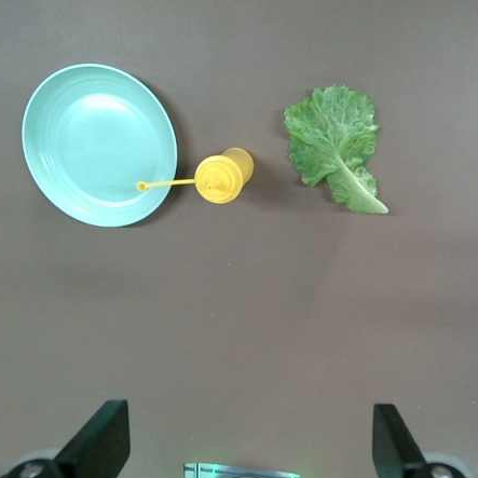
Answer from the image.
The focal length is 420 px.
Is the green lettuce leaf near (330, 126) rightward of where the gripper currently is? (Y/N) Y
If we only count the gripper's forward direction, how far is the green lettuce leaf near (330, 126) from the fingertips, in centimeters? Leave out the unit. 37
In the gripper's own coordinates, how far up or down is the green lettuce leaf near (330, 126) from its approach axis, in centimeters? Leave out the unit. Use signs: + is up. 18
